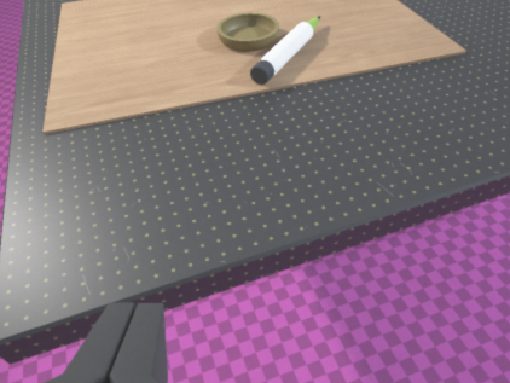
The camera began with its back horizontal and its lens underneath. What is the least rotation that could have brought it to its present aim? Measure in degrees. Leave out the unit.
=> 42
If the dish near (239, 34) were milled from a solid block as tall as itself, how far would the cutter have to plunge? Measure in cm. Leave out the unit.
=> 1.2
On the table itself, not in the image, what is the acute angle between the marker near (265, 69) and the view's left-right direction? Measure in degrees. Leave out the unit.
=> 60
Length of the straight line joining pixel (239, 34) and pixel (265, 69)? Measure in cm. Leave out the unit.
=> 9.9
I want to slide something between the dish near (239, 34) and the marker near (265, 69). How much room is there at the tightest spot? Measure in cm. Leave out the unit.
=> 1.2
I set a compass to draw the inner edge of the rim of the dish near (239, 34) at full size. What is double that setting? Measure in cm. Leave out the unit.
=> 5.6
